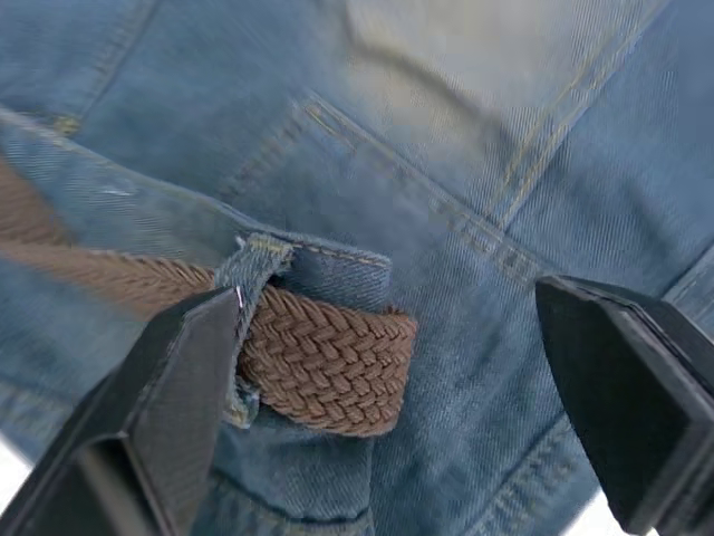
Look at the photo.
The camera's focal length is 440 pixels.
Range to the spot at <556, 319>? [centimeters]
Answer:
Approximately 9.2 cm.
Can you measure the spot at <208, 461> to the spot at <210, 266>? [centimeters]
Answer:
It comes to 6.5 cm.
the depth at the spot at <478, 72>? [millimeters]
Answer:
That's 161 mm.
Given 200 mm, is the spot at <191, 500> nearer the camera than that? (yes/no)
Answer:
Yes.
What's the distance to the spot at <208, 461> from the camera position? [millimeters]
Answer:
About 79 mm from the camera.
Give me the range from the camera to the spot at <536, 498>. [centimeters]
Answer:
Maybe 12.4 cm.
